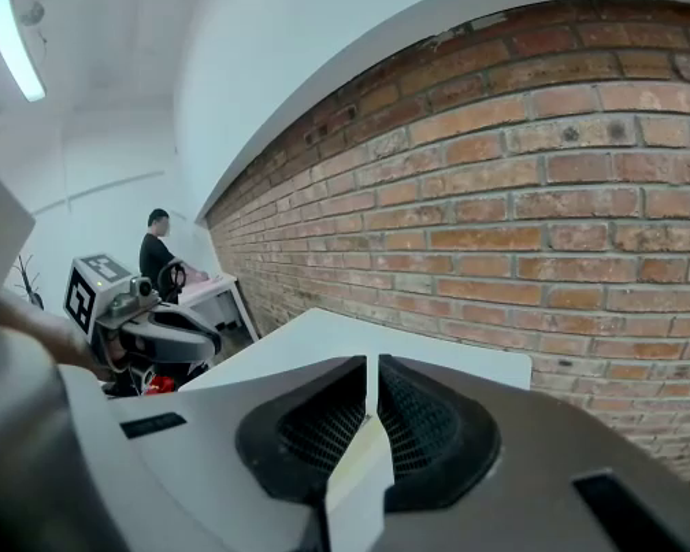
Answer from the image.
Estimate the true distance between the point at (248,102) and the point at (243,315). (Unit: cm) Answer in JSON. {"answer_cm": 191}
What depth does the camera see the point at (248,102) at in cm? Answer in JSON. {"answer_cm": 51}
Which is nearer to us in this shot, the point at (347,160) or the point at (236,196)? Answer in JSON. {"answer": "point at (347,160)"}
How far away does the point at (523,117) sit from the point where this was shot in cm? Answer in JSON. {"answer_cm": 21}
